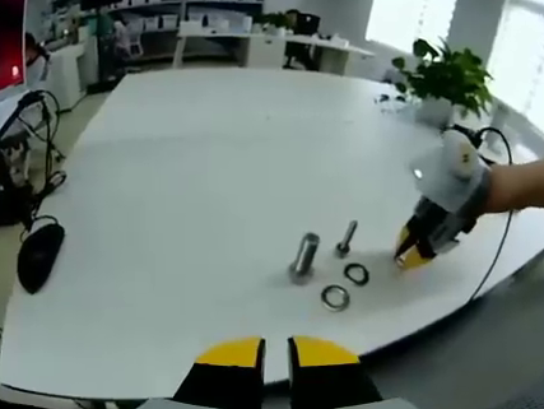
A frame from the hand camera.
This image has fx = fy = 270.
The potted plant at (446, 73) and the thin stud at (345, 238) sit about 843 mm from each other.
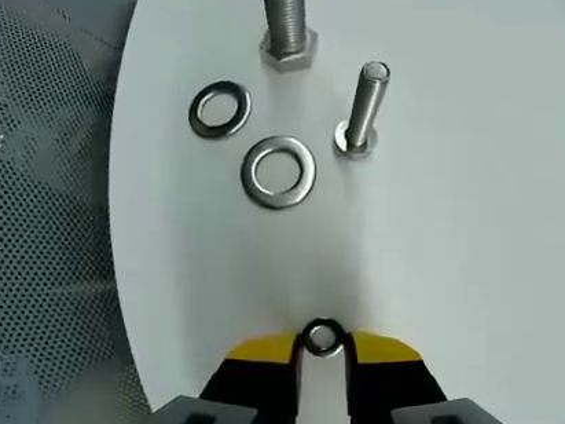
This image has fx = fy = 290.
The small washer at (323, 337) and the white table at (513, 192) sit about 133 mm from each other.
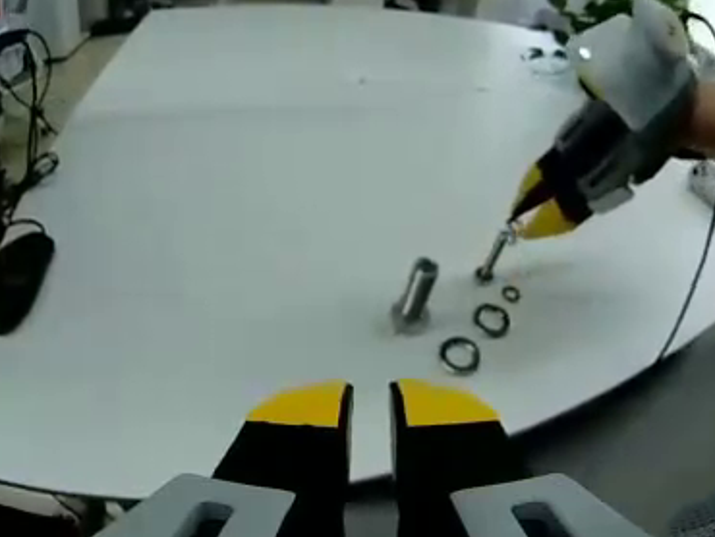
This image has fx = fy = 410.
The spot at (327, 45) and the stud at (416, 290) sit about 690 mm from each other.
